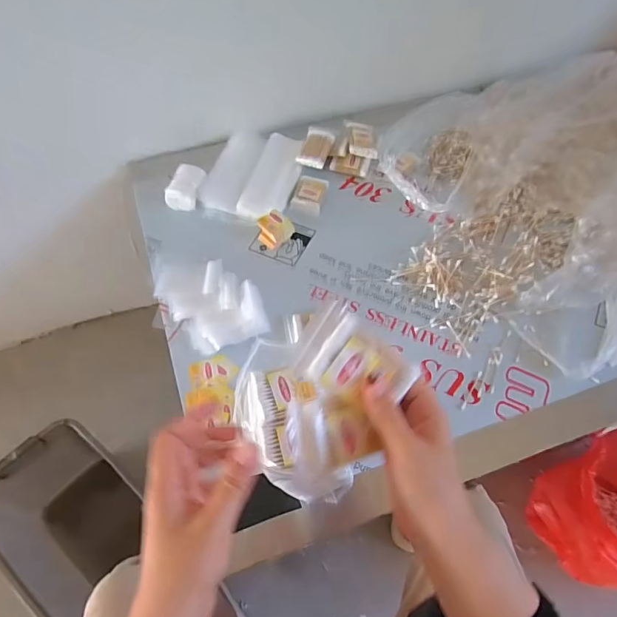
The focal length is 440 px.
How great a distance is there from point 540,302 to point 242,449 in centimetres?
59.4

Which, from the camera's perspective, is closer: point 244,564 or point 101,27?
point 244,564

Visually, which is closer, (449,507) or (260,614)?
(449,507)

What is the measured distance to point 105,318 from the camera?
51.13 inches

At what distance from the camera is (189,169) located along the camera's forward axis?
2.848ft

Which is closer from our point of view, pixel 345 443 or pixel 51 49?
pixel 345 443

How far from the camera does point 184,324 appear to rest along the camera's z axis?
743 millimetres

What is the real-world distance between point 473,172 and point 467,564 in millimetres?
738

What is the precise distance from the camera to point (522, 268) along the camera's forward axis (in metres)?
0.731

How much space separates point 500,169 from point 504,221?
0.338 ft

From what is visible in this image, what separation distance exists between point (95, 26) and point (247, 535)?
864 millimetres

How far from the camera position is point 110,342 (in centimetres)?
125.7

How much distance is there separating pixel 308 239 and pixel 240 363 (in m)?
0.268

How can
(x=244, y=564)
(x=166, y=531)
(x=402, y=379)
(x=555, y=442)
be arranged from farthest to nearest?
(x=555, y=442) → (x=244, y=564) → (x=402, y=379) → (x=166, y=531)

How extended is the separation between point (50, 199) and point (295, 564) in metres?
0.943

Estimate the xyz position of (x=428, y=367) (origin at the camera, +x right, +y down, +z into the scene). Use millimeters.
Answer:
(192, 94, 677)

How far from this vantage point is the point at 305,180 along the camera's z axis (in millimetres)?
876

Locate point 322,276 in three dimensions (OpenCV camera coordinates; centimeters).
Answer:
(2.9, -5.2, 78.3)

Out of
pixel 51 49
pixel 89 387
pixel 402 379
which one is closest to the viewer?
pixel 402 379

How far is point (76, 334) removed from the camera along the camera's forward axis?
1.279m

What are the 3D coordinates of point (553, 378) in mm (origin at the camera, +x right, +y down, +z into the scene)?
(389, 111, 659)

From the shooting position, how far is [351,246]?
35.70 inches

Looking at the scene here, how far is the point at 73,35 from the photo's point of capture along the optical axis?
2.758 feet
